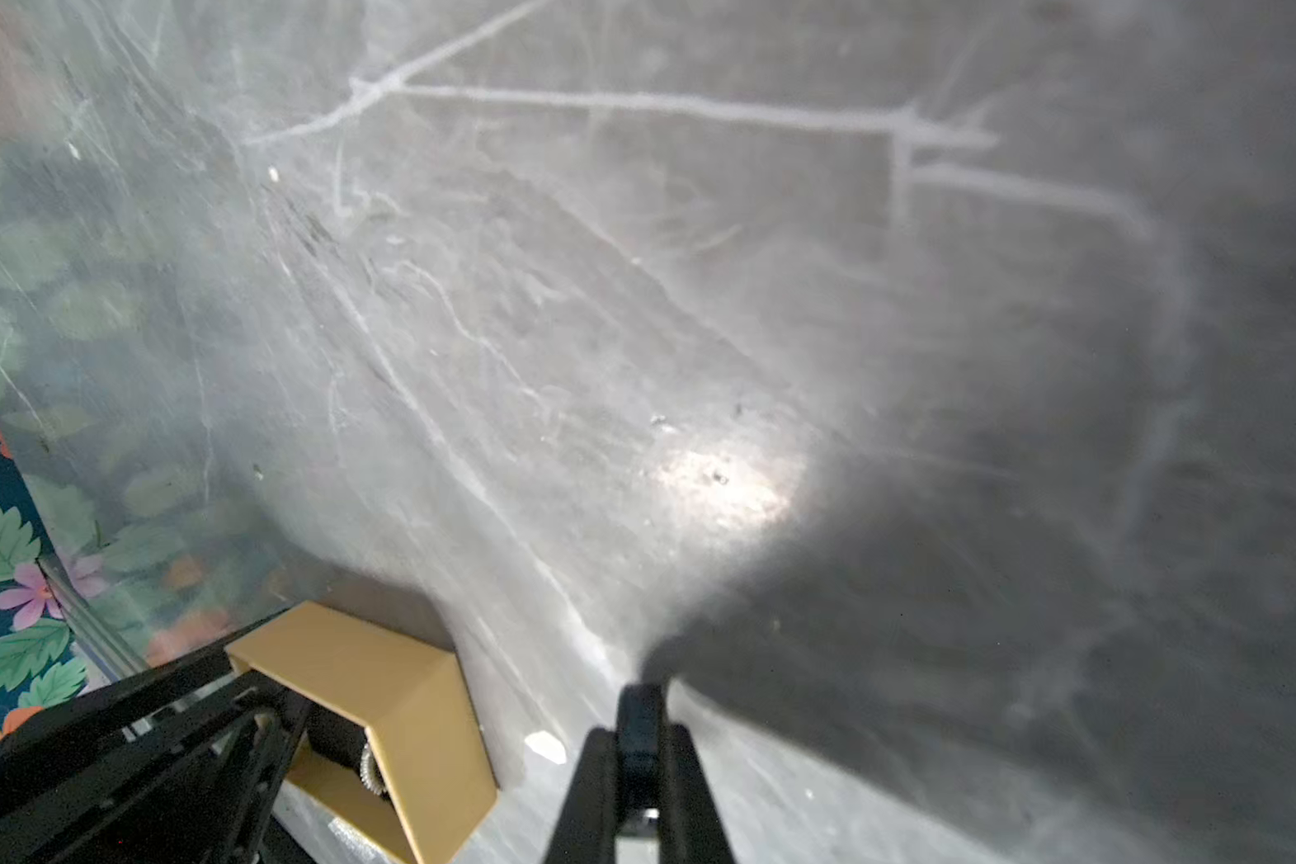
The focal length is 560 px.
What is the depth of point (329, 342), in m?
0.13
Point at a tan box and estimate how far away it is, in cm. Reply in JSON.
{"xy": [374, 675], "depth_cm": 14.5}
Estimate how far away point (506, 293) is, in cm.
9.5
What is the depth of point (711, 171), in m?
0.07
